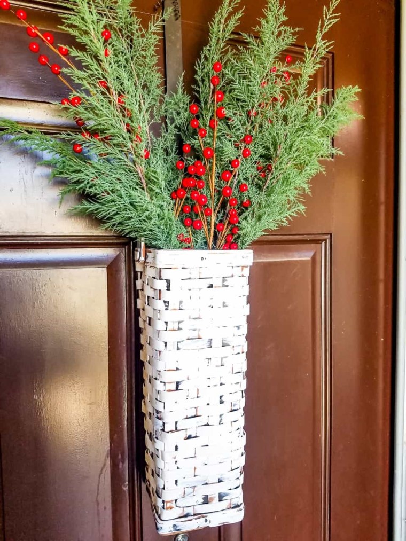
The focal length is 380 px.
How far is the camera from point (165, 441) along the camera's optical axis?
0.46 meters

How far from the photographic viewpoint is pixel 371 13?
28.2 inches

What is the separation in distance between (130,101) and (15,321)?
1.08 ft

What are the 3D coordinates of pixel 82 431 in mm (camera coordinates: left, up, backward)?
(181, -241, -568)

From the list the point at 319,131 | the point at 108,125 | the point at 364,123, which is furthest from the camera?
the point at 364,123

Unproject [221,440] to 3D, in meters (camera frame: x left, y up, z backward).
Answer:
(-0.02, -0.21, -0.48)

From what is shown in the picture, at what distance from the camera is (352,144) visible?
0.72 m

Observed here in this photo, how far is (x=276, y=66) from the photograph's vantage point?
49 cm

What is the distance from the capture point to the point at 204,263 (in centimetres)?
45

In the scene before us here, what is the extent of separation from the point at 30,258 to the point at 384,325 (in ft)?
2.20

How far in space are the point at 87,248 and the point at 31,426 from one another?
0.27 m

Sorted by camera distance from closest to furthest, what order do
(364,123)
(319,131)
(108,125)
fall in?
(108,125) → (319,131) → (364,123)

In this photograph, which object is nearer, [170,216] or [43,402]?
[170,216]

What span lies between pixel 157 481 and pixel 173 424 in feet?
0.27

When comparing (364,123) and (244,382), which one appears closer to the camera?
(244,382)

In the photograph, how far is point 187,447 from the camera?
47 centimetres

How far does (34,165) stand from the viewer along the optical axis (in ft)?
1.70

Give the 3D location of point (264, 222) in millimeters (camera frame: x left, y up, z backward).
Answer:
(-82, 63, -505)

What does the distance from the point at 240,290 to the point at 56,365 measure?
0.95 ft

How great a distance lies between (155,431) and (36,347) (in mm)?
209

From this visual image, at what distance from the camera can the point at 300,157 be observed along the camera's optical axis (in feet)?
1.67

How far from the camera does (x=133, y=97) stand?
439mm

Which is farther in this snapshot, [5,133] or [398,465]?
[398,465]
